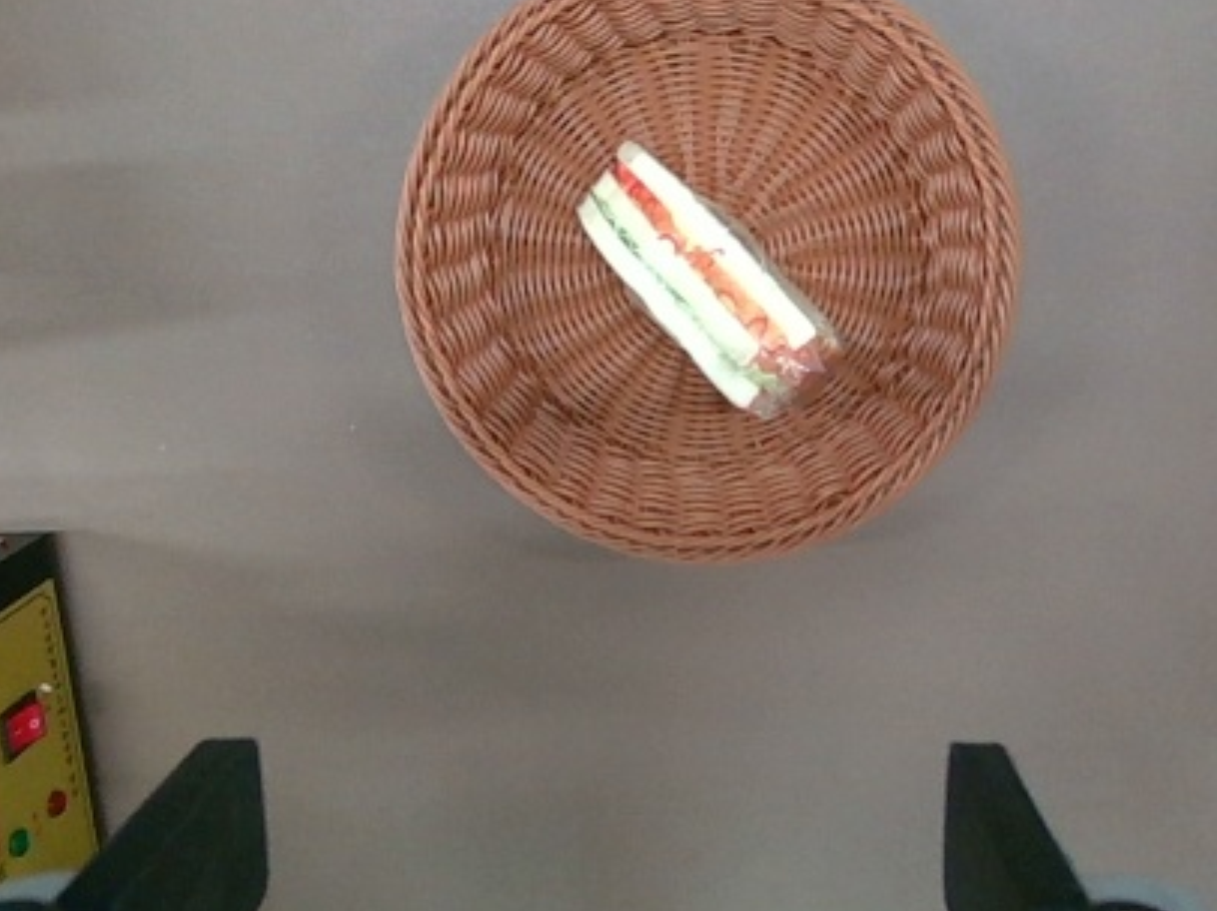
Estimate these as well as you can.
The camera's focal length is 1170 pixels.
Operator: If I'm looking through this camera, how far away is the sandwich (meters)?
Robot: 0.507
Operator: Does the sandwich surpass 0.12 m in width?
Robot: no
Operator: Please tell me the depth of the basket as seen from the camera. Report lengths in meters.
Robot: 0.598
